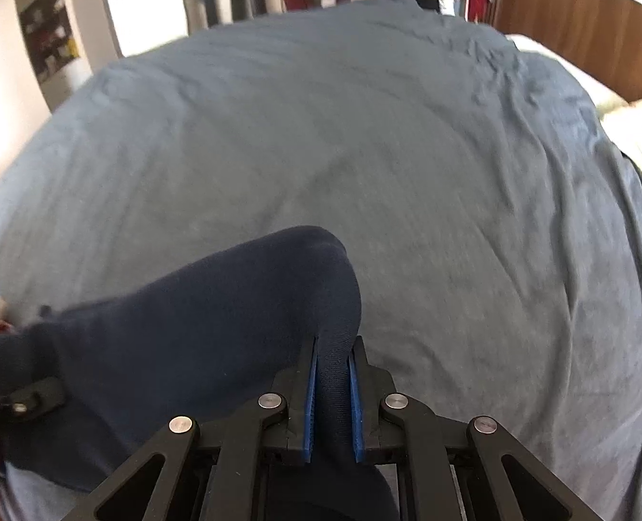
distance from the bed cover seen at column 424, row 151 to the pants seen at column 185, row 341 is roughly 32.1 centimeters
The camera sees the bed cover seen at column 424, row 151 at a depth of 32.5 centimeters.
Between the pants seen at column 185, row 341 and the point at column 108, row 100, the one that comes first in depth is the pants seen at column 185, row 341.
